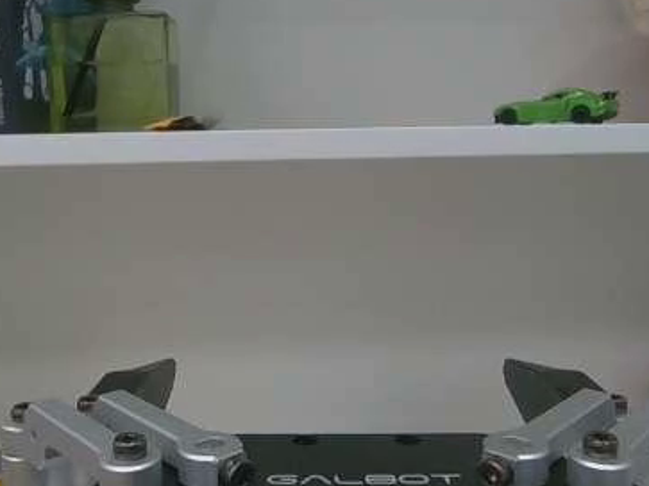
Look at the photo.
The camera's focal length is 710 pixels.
Q: Estimate the distance that separates the surface at (247, 13) and the surface at (615, 129). Use m. Just the number.
A: 0.349
Q: In this image, which is closer: the surface at (294, 372) or the surface at (615, 129)?
A: surface at (615, 129)
Q: Along the camera's depth axis, how much farther is the surface at (369, 422) than the surface at (447, 149) (m)? Just the number.
A: 0.277
Q: Can you tell if the surface at (587, 333) is more than 0.93 m away from the camera?
A: no
